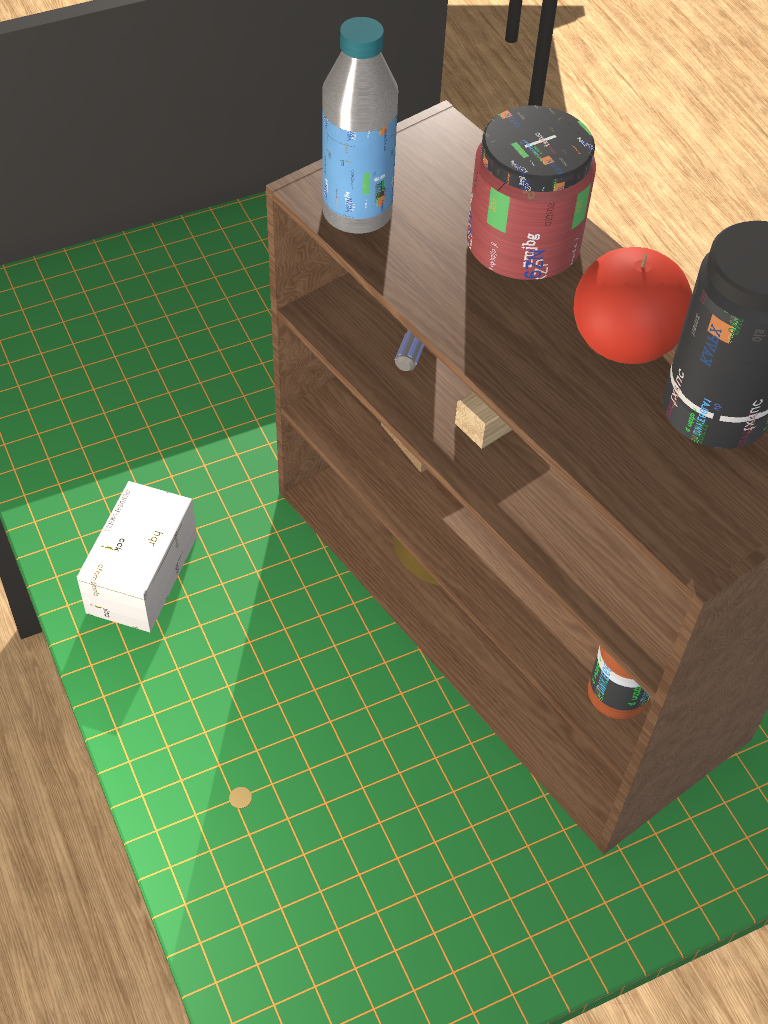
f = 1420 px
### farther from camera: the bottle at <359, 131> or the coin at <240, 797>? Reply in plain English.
When the bottle at <359, 131> and the coin at <240, 797> are compared by camera distance, the farther is the coin.

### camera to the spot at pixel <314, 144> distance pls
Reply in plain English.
Measured from the camera, the spot at pixel <314, 144> is 67.0 inches away.

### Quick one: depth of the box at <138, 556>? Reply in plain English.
The z-distance from the camera to the box at <138, 556> is 52.2 inches.

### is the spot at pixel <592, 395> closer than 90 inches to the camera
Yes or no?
yes

